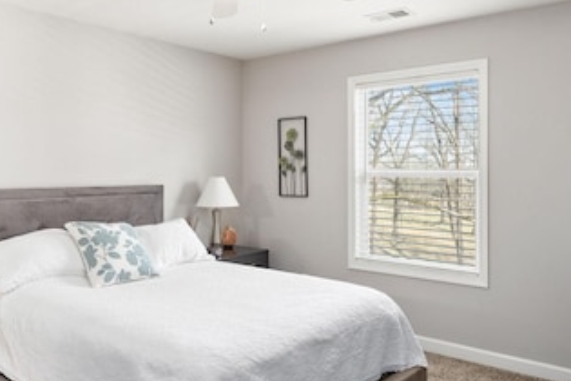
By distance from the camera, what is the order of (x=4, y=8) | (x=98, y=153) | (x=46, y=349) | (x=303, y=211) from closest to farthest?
(x=46, y=349) → (x=4, y=8) → (x=98, y=153) → (x=303, y=211)

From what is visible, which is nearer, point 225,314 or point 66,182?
point 225,314

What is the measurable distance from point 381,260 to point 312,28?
185cm

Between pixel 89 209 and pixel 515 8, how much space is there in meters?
3.11

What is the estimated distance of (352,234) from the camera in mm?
4533

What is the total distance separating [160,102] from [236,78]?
99 centimetres

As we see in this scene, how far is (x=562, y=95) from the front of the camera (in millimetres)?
3597

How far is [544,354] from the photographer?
374cm

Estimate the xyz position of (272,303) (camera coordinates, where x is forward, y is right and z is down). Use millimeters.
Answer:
(2678, -70, 538)

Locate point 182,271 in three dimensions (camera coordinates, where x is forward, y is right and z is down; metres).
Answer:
(3.43, -0.65, 0.50)

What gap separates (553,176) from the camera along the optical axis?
366 cm

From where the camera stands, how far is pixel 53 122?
3.61m

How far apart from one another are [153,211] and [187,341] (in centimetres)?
230

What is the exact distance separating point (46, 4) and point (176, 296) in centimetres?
203

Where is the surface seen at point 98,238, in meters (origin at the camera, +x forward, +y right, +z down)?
(3.19, -1.11, 0.28)

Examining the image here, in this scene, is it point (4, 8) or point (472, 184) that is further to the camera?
point (472, 184)

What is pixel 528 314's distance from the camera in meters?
3.79

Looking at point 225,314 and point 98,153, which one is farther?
point 98,153

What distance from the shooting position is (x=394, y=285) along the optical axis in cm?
437

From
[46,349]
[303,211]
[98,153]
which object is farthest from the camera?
[303,211]

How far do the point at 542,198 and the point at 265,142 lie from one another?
2303 mm

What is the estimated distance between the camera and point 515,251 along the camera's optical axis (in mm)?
3830

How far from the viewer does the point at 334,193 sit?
15.2 feet
